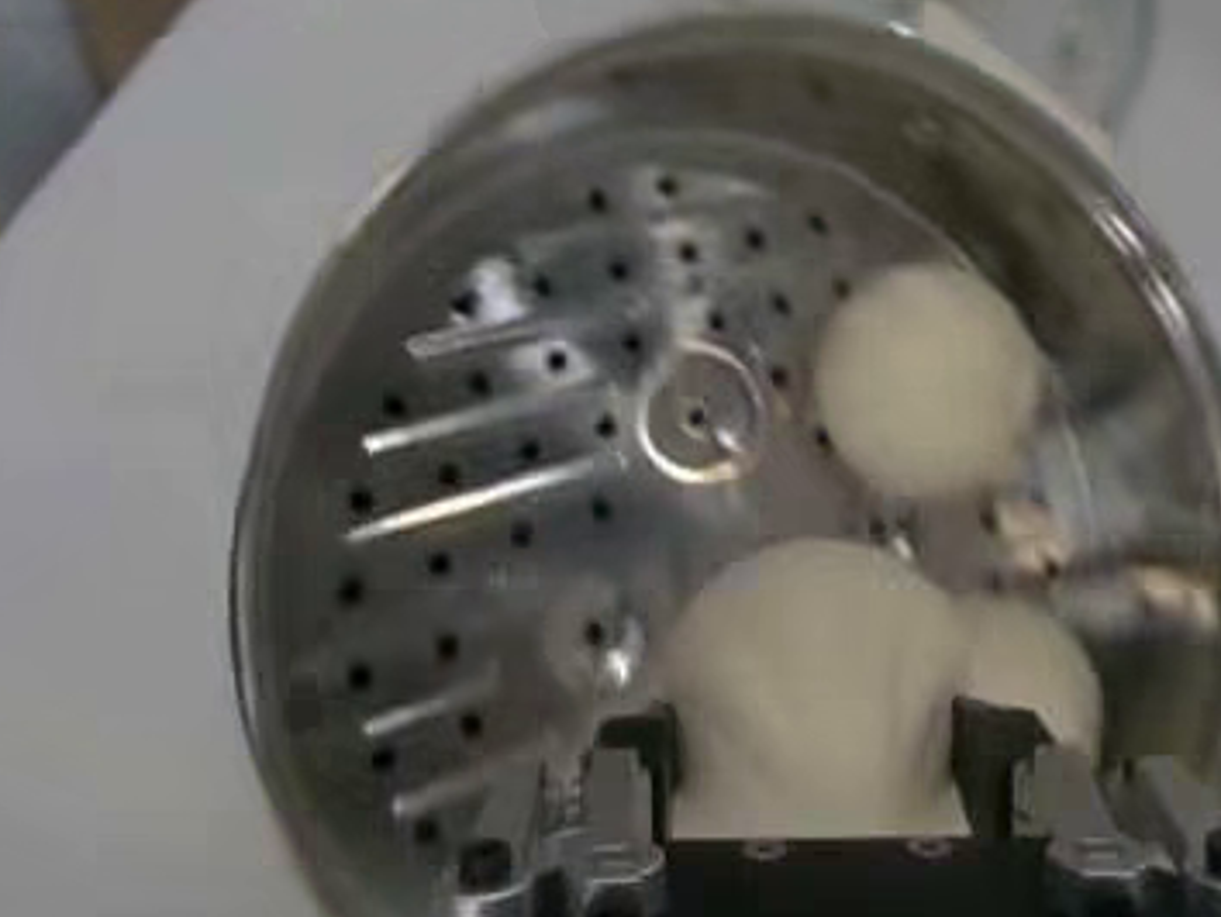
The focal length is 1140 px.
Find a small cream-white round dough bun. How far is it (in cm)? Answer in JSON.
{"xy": [932, 360], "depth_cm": 34.4}
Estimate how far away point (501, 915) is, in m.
0.141
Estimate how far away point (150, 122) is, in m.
0.439
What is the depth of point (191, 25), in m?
0.449
